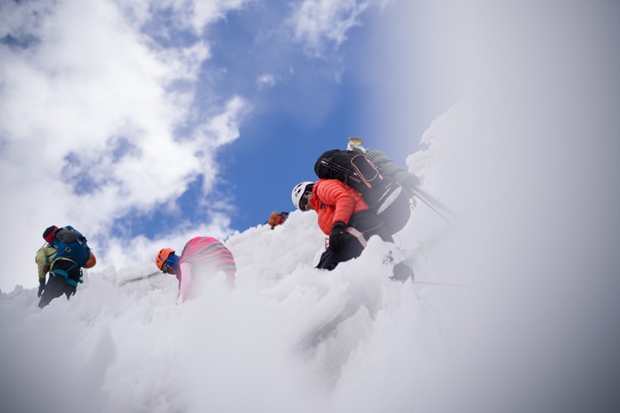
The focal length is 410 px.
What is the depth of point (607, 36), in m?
2.642
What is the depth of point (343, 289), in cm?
185.1
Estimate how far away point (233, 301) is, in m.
1.739
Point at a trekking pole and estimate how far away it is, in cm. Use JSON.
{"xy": [440, 209], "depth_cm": 305.0}
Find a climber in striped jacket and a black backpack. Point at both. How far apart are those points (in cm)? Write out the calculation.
Climber in striped jacket: pixel (197, 264), depth ≈ 324.8 cm
Black backpack: pixel (367, 184), depth ≈ 288.7 cm
Offset in the image plane ≈ 144.2 cm
Depth offset = 324.8 − 288.7 = 36.1 cm
Straight-line distance = √(offset in the image plane² + depth offset²) = √(144.2² + 36.1²) = 148.7 cm
